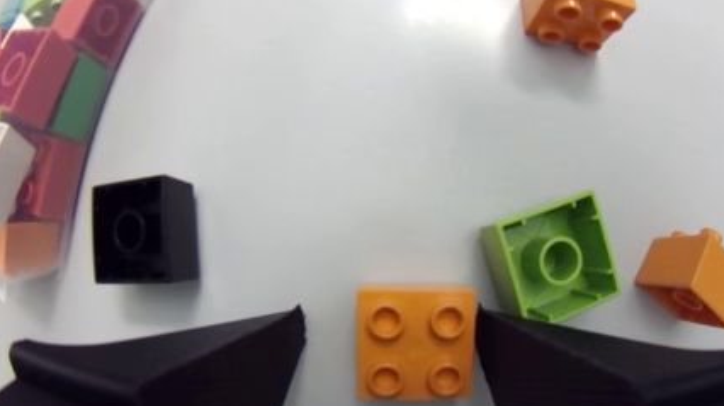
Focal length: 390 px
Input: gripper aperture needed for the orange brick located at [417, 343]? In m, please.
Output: It's about 0.031 meters across.
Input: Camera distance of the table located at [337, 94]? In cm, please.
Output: 12.2 centimeters.
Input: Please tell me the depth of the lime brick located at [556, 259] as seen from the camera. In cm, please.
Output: 10.5 centimeters from the camera.
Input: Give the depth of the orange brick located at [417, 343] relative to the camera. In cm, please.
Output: Its depth is about 9.7 centimeters.
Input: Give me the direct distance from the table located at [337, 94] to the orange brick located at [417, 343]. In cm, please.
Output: It's about 8.2 centimeters.
